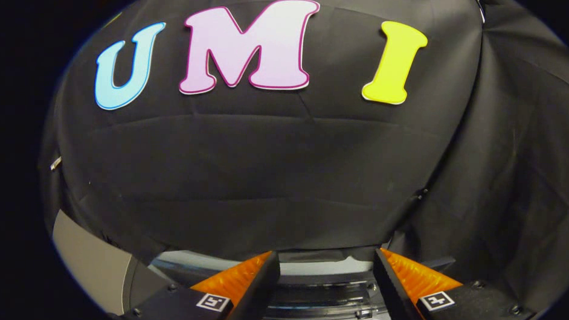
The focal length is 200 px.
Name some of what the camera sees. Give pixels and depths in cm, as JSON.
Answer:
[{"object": "lid", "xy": [204, 264], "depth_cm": 99.8}]

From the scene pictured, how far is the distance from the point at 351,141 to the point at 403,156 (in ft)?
0.677

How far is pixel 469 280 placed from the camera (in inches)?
13.88

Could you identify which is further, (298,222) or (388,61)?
(298,222)

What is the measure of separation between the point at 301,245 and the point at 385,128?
71.3 centimetres

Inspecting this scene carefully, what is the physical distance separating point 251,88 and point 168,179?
0.465 m

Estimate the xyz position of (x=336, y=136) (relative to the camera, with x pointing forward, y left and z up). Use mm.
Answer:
(555, -146, 79)

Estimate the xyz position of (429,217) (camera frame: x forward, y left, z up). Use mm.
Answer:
(624, -590, -267)

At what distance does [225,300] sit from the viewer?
66 millimetres

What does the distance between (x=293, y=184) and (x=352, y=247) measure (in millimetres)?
618

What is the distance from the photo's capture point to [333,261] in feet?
3.195

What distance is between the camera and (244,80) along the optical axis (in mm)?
469

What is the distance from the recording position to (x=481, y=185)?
1.330ft

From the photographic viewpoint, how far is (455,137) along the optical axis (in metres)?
0.509

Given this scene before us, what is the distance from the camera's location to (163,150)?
1.871 feet

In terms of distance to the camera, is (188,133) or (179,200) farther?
(179,200)

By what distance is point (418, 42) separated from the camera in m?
0.364

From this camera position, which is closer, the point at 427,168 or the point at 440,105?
the point at 440,105
